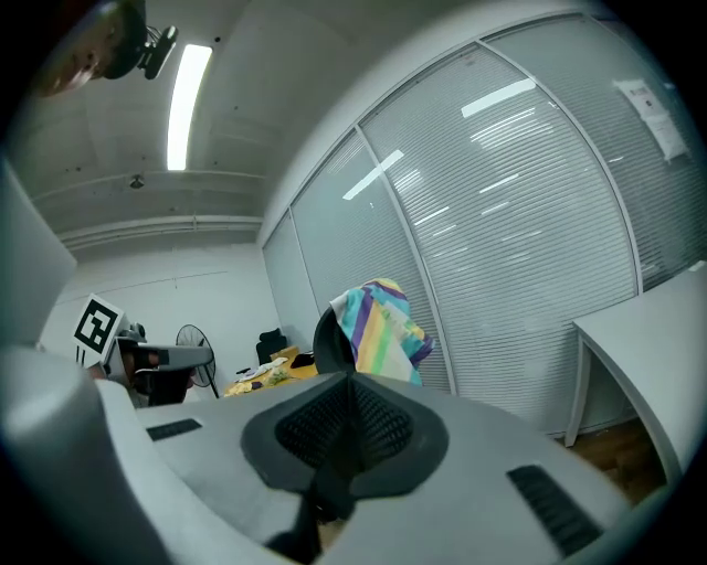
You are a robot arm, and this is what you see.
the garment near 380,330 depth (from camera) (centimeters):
29.8
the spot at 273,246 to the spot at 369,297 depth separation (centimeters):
175.1
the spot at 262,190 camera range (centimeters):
215.4
